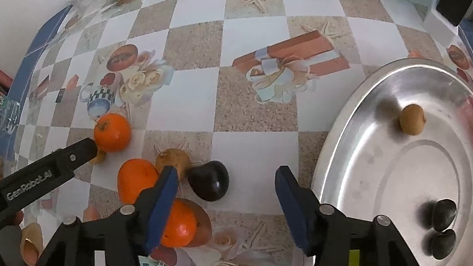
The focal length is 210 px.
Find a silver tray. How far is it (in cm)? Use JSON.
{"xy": [353, 128], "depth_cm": 11.8}
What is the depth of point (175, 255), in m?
0.134
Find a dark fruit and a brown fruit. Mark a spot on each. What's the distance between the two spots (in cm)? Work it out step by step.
Dark fruit: at (209, 180), depth ≈ 13.1 cm
Brown fruit: at (173, 158), depth ≈ 14.2 cm
Gap across the image ≈ 2.9 cm
Depth gap = 14.2 - 13.1 = 1.1 cm
Distance = sqrt(gap across the image^2 + depth gap^2) = sqrt(2.9^2 + 1.1^2) = 3.1 cm
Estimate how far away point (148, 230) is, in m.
0.067
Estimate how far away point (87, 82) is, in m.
0.234
